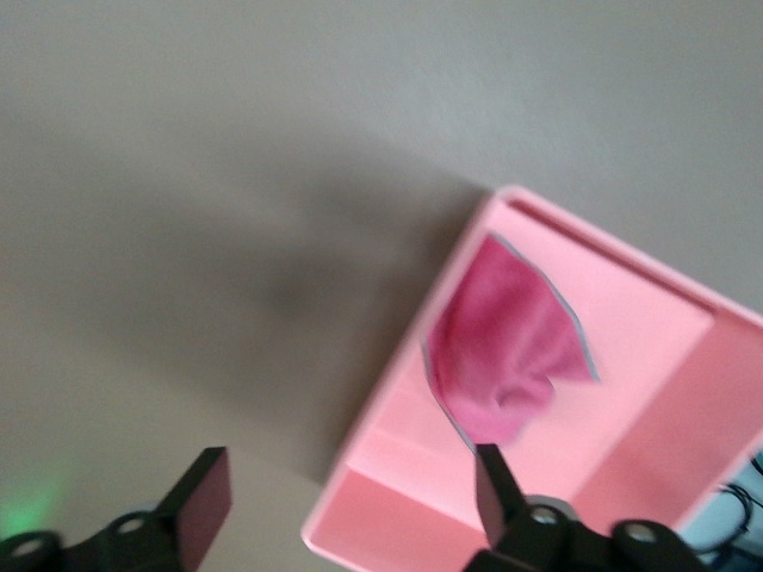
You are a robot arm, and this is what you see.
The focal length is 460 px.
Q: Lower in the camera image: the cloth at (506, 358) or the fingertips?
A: The fingertips are lower in the camera image.
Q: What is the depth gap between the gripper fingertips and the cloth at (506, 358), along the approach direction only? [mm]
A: About 212 millimeters along the axis.
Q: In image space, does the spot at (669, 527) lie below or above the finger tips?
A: In the 2D image, the spot at (669, 527) is below the finger tips.
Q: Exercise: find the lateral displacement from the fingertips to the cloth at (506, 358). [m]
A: Best guess: 0.113 meters right.
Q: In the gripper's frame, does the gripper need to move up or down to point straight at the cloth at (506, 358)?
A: It's down.
